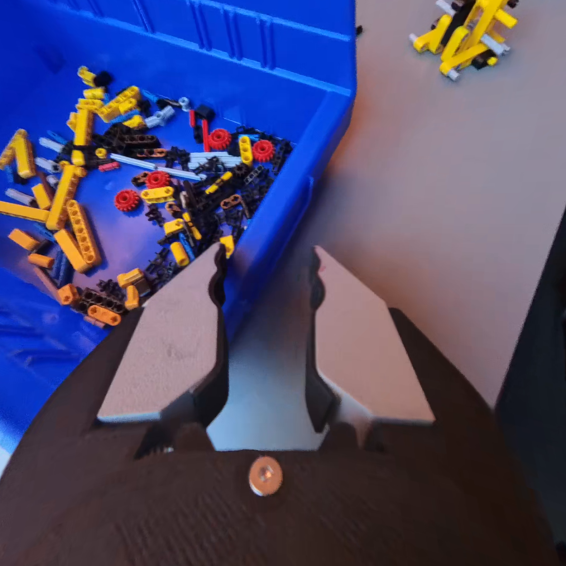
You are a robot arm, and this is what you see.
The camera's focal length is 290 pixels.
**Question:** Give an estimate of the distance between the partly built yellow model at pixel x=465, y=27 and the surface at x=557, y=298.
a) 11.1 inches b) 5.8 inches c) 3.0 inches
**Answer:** a) 11.1 inches

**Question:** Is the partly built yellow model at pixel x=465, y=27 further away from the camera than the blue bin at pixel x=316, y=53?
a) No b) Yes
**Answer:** b) Yes

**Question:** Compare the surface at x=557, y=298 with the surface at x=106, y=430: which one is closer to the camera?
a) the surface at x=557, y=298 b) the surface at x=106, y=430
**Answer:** b) the surface at x=106, y=430

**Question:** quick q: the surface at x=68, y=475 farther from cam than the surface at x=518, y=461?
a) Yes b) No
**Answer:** b) No

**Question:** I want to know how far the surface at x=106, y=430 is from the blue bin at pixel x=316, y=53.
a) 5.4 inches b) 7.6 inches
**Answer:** b) 7.6 inches

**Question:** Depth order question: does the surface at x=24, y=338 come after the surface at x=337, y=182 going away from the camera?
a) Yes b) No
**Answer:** b) No

